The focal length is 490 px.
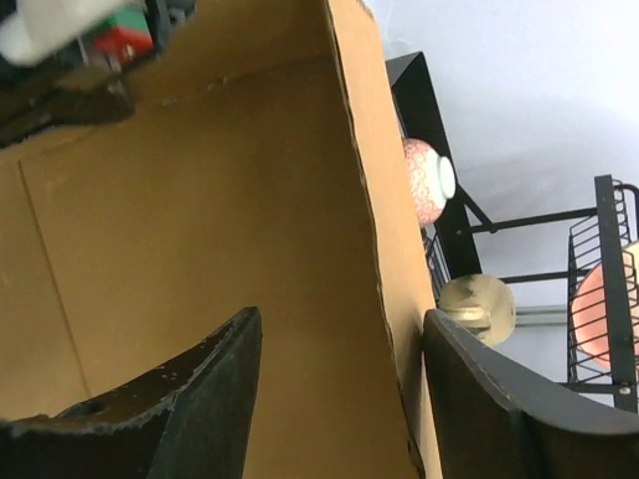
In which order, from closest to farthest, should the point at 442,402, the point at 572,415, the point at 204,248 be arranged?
the point at 572,415 < the point at 442,402 < the point at 204,248

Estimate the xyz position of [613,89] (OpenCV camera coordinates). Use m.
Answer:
(0.328, -0.167, 0.526)

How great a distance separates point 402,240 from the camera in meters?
0.145

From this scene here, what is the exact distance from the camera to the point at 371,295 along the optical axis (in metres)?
0.178

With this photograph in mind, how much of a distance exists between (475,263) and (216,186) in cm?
56.5

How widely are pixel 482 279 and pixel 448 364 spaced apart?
0.568m

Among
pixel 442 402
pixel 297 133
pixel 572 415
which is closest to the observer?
pixel 572 415

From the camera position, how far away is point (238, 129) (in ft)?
0.613

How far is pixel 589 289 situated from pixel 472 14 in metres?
0.325

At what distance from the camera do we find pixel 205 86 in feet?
0.614

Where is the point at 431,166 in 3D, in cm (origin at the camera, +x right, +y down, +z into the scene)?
(12.6, -8.1, 54.5)

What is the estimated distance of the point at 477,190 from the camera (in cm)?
68.3

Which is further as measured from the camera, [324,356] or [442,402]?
[324,356]

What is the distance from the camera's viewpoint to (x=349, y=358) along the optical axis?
0.602 ft

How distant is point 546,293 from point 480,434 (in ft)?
2.472

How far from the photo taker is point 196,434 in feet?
0.283

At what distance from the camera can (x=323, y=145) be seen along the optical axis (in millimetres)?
175

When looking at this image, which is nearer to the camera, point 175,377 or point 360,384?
point 175,377

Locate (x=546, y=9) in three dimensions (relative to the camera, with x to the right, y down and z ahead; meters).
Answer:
(0.239, -0.243, 0.504)

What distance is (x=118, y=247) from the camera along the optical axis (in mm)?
218

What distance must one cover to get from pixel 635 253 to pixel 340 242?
395 mm

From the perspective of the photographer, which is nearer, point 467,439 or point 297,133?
point 467,439

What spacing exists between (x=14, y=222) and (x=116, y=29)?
0.591 feet
